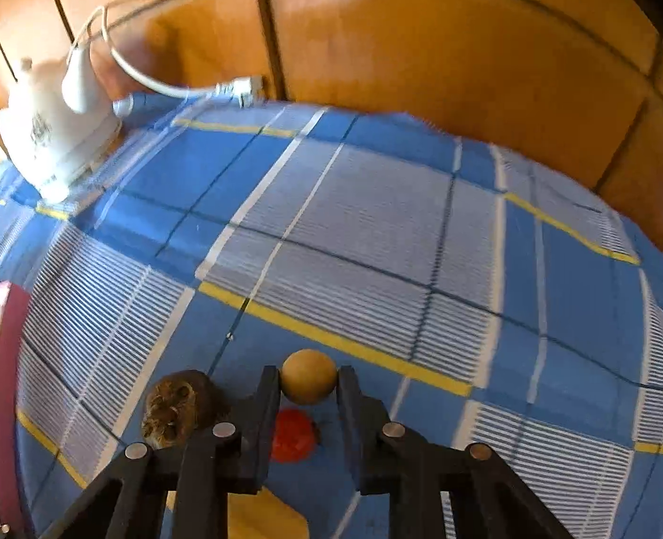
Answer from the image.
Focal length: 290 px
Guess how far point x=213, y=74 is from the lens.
about 28.9 cm

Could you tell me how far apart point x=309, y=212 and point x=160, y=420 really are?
about 15.3 cm

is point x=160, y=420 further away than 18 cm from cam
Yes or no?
no

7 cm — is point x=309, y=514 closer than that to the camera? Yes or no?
no

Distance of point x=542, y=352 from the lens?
about 13.8 cm

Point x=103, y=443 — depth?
about 11.0 cm

